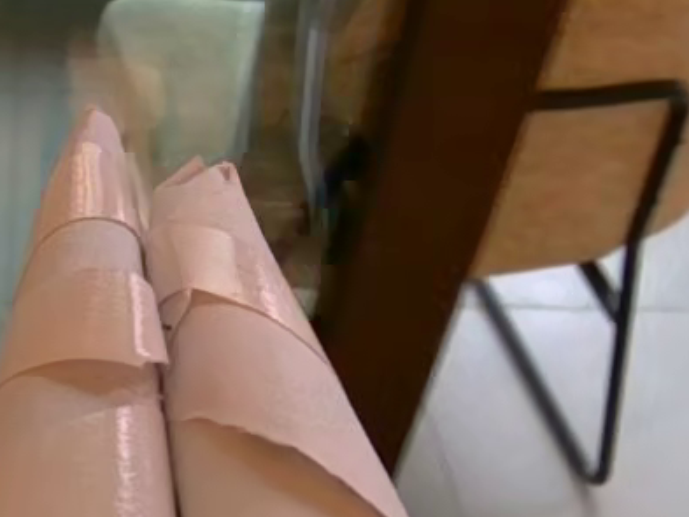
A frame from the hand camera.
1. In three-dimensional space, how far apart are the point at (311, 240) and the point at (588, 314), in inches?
45.5 inches
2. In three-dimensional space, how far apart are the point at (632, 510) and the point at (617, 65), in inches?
27.1 inches
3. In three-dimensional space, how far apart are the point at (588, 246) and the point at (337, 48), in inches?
28.5 inches
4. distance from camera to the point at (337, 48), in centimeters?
66.5 centimeters
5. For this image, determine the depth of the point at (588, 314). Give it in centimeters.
184.9 centimeters
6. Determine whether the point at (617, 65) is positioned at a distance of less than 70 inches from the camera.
Yes
